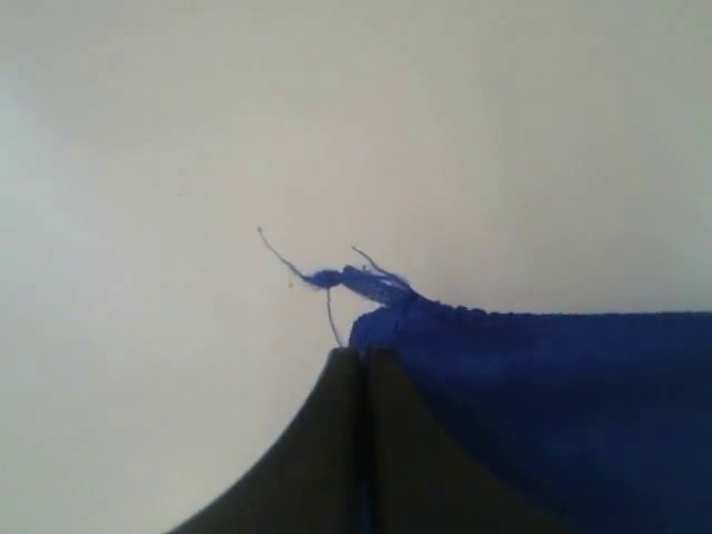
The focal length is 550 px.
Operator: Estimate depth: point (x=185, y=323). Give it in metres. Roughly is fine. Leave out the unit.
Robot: 0.23
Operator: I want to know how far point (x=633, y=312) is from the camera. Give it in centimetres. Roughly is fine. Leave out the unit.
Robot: 21
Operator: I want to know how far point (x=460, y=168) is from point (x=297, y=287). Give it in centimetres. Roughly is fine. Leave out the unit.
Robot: 9
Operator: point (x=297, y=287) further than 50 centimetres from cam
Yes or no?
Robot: No.
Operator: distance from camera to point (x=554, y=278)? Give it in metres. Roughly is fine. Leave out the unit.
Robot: 0.22
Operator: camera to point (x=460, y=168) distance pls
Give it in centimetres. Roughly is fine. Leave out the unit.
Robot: 25
